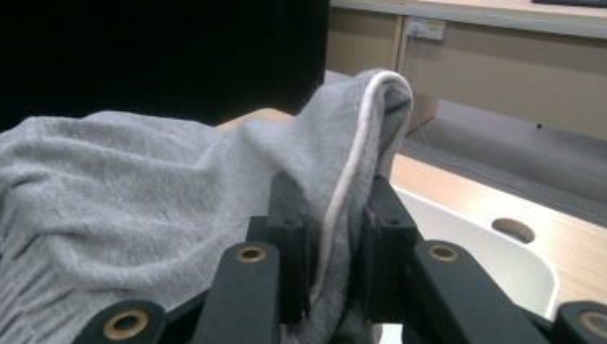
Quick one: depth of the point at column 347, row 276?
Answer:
0.092 meters.
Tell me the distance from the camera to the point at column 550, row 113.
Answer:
1.413 meters.
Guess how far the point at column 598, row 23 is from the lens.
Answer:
1.227 meters.
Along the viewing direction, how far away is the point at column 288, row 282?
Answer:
0.081 meters.
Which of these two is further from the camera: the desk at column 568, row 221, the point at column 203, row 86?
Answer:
The point at column 203, row 86.
